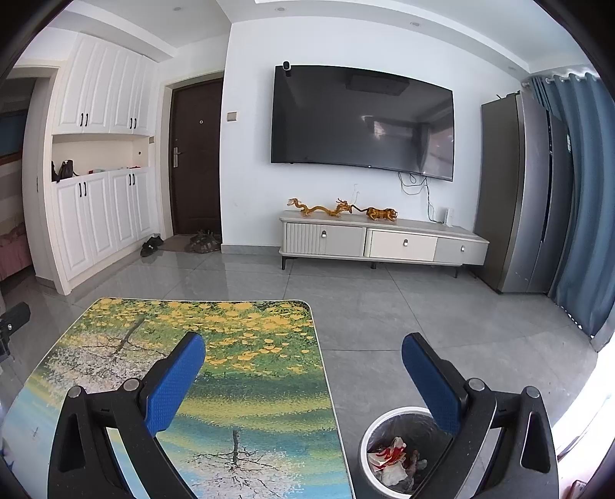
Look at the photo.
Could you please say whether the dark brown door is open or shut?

The dark brown door is shut.

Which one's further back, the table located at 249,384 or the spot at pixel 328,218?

spot at pixel 328,218

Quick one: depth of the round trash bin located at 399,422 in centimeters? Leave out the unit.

45

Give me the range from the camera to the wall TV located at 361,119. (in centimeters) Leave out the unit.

157

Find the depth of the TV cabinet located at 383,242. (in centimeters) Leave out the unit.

170

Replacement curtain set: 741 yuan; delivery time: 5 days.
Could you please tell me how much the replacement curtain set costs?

The replacement curtain set costs 741 yuan.

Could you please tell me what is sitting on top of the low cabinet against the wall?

Golden-brown animal-shaped ornaments

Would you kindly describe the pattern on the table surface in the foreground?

It has a painted-style landscape with trees, yellow flowers, and bands of green and blue.

